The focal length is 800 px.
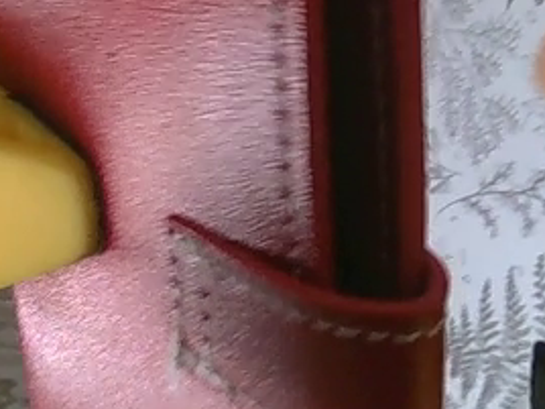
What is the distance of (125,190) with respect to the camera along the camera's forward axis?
0.106 m

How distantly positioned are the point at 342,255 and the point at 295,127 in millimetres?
14

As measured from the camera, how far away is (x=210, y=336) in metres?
0.100

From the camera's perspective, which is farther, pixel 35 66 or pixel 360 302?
pixel 35 66

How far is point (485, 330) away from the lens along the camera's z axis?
1.317 ft

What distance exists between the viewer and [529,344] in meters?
0.374

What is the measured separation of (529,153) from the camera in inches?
15.30

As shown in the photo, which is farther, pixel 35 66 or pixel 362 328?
pixel 35 66

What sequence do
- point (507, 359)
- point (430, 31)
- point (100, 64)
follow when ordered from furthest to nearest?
point (430, 31), point (507, 359), point (100, 64)

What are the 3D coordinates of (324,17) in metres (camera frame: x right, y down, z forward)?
(0.005, -0.018, 0.073)

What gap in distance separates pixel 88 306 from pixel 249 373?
3.8 centimetres

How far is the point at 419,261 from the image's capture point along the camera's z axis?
8.2 centimetres

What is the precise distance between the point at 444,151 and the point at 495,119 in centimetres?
4.2

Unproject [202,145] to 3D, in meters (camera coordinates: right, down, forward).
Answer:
(-0.008, -0.007, 0.091)

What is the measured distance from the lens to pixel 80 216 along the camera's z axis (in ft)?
0.369

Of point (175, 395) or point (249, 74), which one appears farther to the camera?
point (175, 395)

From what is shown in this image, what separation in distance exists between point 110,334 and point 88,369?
0.013 meters

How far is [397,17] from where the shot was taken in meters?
0.071

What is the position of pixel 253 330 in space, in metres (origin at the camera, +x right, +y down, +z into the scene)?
(-0.002, 0.014, 0.092)

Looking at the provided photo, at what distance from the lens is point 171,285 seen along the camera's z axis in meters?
0.103

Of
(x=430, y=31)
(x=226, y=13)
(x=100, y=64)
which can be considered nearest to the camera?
(x=226, y=13)

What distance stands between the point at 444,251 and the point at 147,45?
364mm

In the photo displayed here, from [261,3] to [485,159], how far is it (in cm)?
36.0
